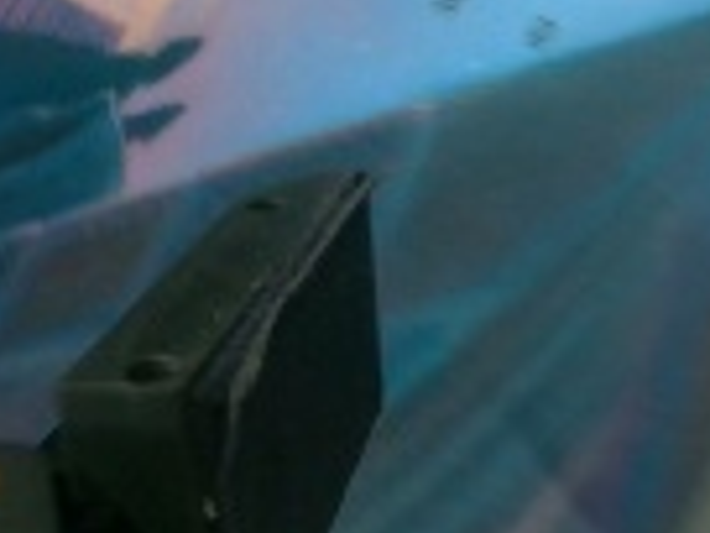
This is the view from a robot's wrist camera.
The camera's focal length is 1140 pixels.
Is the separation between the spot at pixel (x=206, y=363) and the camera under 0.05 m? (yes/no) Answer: no
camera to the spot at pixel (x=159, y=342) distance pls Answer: 76 mm
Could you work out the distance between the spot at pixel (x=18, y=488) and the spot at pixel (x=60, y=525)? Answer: 4 mm
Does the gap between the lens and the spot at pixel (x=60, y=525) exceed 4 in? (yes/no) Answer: no
